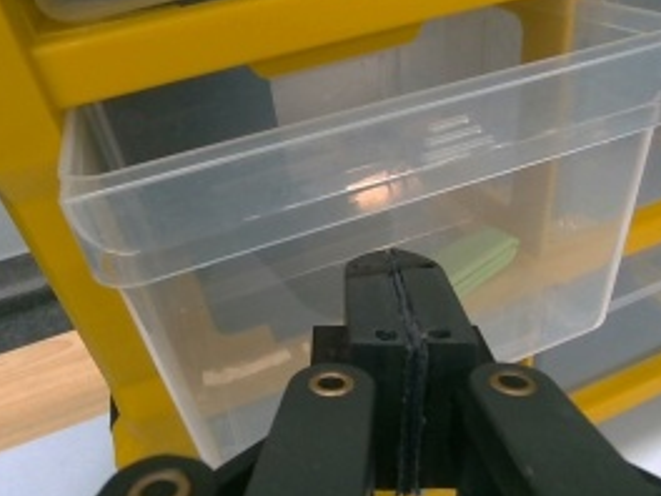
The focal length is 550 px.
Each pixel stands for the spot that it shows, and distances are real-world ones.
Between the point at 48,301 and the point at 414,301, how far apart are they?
1.355m

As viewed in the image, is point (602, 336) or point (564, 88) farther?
point (602, 336)

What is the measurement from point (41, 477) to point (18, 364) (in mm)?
114

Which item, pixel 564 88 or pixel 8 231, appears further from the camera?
pixel 8 231

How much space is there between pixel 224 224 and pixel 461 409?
5.7 cm

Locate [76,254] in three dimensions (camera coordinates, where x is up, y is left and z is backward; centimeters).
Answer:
(-0.1, 5.3, -11.4)

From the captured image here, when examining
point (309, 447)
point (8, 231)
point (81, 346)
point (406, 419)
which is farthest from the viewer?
point (8, 231)

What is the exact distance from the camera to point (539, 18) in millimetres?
136

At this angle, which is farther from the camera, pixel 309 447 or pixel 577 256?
pixel 577 256

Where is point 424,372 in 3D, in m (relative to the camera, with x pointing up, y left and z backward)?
(-0.019, -0.014, -0.083)

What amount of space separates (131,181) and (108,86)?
0.069 feet

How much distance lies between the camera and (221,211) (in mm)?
105

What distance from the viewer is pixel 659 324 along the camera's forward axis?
0.795 feet

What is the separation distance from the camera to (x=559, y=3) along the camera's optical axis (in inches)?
5.19

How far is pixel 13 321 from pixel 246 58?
1.346 m

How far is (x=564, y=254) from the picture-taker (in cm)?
16.5

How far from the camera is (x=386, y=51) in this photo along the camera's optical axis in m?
0.130

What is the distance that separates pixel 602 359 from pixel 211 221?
0.204 m

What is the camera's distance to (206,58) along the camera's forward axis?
10.7 cm

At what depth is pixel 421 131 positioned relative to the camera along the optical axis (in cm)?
11.1

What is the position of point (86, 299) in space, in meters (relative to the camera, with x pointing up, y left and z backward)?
(-0.012, 0.054, -0.121)

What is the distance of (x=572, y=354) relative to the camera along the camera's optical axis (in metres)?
0.226

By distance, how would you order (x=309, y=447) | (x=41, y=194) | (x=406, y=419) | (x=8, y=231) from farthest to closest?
(x=8, y=231)
(x=41, y=194)
(x=406, y=419)
(x=309, y=447)
